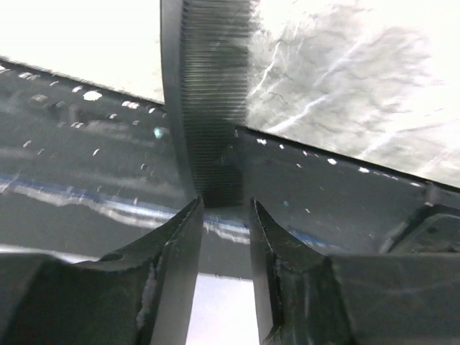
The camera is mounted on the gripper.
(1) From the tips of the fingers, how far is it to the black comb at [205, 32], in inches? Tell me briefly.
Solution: The Euclidean distance from the gripper fingertips to the black comb at [205, 32] is 3.3 inches.
